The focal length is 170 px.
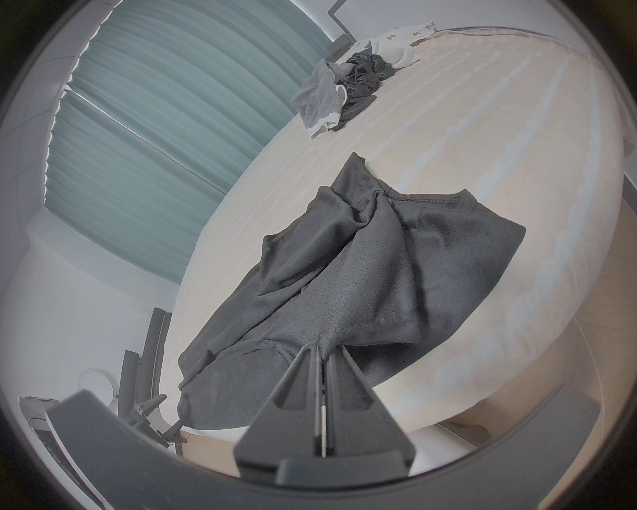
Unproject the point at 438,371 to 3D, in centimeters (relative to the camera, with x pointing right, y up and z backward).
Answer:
(7.4, -7.1, -8.0)

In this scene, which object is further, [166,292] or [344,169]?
[166,292]

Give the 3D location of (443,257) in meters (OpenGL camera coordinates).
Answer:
(0.084, -0.002, -0.101)

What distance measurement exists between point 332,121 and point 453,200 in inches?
13.05

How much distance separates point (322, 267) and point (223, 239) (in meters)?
0.525

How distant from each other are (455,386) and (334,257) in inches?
5.26

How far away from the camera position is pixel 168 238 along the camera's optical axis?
1618 mm

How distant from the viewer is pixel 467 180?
11.1cm

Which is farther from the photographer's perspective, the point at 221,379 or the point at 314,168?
the point at 314,168

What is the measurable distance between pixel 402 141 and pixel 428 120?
0.053 metres

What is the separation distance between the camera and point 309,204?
22.5cm

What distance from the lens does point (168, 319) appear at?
5.552ft

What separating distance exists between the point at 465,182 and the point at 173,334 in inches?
40.69

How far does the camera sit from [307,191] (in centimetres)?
28.6

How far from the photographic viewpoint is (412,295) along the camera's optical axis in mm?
96

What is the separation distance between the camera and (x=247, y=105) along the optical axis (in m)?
1.082

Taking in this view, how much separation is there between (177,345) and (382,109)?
0.918 metres

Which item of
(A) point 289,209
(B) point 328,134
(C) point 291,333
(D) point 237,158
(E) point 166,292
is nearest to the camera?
(C) point 291,333

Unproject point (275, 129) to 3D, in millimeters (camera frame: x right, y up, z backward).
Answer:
(-379, 1106, -1292)

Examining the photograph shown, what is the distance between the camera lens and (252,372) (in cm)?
16.2

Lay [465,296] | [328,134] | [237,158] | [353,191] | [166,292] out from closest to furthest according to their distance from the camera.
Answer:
[465,296]
[353,191]
[328,134]
[237,158]
[166,292]

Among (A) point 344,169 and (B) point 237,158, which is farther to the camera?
(B) point 237,158

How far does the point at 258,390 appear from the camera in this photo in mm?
144
